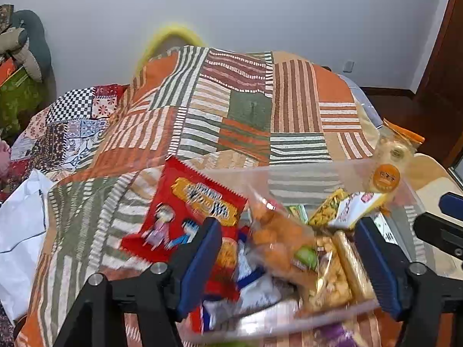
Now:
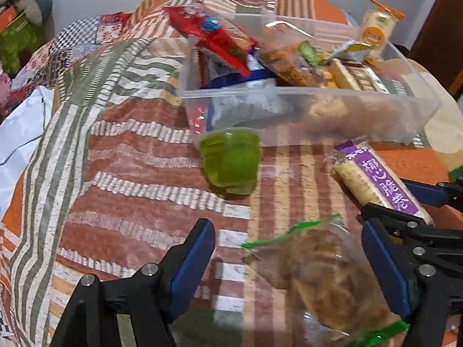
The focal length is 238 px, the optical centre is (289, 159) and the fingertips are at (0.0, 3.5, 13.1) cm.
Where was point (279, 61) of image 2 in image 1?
[274, 263]
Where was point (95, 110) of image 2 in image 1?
[90, 270]
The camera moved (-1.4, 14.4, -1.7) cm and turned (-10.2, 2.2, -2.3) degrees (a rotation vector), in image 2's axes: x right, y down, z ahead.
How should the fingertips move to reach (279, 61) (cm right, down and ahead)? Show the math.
In image 1: (274, 263)
Lens distortion: too large to triangulate
Depth by eye ≈ 20.7 cm
Right of the camera ≈ -0.9 cm
Down from the camera ≈ -9.2 cm
Offset = (right, down, depth) - fingertips = (-0.9, -9.2, 20.7) - (0.0, 3.5, 13.1) = (-0.9, -12.7, 7.6) cm
Would the fingertips close on that exact spot? no
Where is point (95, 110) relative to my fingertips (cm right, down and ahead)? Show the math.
In image 1: (90, 270)
Lens distortion: too large to triangulate
Depth by eye ≈ 20.3 cm
Right of the camera ≈ -22.6 cm
Down from the camera ≈ -5.8 cm
Offset = (right, down, depth) - fingertips = (-22.6, -5.8, 20.3) - (0.0, 3.5, 13.1) = (-22.6, -9.3, 7.2) cm
Would the fingertips close on that exact spot? no
